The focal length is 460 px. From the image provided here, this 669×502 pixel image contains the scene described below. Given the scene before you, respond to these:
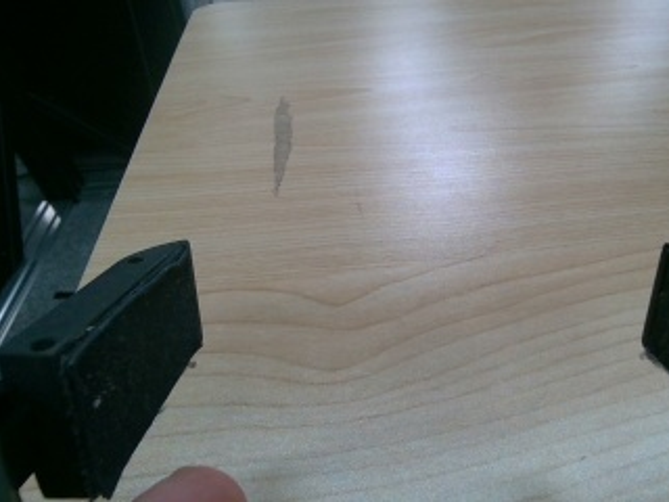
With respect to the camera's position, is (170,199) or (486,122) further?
(486,122)

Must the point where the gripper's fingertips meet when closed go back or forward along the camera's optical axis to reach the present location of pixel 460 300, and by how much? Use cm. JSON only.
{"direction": "forward", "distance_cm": 4.1}

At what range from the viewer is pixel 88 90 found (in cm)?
120.2

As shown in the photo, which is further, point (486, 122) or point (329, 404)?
point (486, 122)

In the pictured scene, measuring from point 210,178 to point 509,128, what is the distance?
0.150 m

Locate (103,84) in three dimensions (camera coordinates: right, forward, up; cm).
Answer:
(-58.3, 120.2, 42.2)

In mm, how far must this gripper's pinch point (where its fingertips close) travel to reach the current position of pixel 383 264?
56

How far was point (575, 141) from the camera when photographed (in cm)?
21.6

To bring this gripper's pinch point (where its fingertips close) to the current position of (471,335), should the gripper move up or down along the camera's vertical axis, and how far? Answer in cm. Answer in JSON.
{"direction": "down", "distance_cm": 2.5}

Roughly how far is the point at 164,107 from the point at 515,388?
9.24 inches

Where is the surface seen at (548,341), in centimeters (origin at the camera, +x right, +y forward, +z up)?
(6.7, 13.7, -2.9)

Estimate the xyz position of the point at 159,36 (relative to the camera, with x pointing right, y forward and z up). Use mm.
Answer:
(-444, 1200, 549)

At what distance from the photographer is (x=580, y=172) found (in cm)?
19.7

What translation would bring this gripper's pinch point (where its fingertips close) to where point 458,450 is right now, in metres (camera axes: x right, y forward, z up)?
(0.013, 0.006, -0.050)

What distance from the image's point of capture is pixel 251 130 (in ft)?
0.787

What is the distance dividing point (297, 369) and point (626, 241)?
0.132 metres

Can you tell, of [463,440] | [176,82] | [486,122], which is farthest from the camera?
[176,82]

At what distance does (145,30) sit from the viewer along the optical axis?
1160 mm

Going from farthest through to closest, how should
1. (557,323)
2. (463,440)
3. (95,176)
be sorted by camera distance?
(95,176), (557,323), (463,440)

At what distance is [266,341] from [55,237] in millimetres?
1458

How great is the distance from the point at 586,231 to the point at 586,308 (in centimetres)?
4.0

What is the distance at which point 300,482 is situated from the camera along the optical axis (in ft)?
0.377

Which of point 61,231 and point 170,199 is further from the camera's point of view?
point 61,231

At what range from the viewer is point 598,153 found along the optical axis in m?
0.207

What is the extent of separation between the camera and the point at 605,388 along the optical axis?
12.4 cm

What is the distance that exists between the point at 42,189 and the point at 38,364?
1565 millimetres

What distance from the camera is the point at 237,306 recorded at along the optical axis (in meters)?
0.157
